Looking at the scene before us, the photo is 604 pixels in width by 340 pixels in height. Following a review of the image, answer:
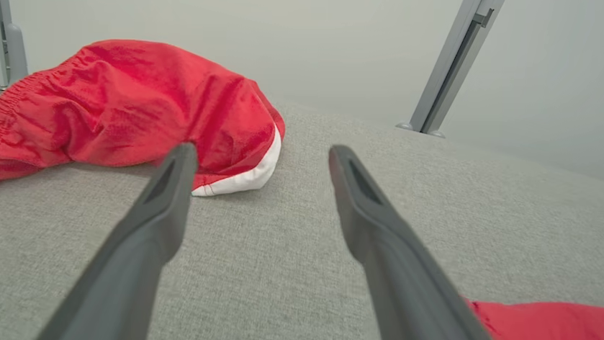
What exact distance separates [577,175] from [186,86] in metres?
0.488

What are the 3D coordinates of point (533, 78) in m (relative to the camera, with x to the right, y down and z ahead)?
(0.454, -0.180, 0.709)

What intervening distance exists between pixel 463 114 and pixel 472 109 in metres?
0.021

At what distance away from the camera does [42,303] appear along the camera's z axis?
189 mm

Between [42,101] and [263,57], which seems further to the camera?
[263,57]

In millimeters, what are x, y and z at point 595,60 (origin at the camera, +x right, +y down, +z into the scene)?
(551, -205, 673)

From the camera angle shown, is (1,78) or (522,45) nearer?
(522,45)

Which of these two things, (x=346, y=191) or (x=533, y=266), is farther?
(x=533, y=266)

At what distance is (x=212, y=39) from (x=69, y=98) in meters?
0.540

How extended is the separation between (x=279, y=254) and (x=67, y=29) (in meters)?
0.855

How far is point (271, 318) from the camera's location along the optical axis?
0.212 metres

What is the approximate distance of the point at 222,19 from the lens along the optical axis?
2.338 ft

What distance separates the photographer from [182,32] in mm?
739

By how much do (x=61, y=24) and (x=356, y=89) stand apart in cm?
71.6

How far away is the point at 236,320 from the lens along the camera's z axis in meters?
0.207

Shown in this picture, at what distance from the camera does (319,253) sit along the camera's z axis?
10.12 inches

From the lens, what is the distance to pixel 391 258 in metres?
0.074

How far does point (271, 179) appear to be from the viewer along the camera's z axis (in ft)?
1.018

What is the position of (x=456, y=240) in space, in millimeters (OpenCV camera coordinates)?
(122, 56, 298)

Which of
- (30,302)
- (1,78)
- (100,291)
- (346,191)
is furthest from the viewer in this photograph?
(1,78)

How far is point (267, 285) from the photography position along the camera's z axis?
0.227 m

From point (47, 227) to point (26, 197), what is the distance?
40 mm

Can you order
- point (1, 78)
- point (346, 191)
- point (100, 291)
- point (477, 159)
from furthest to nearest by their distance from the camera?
point (1, 78)
point (477, 159)
point (346, 191)
point (100, 291)
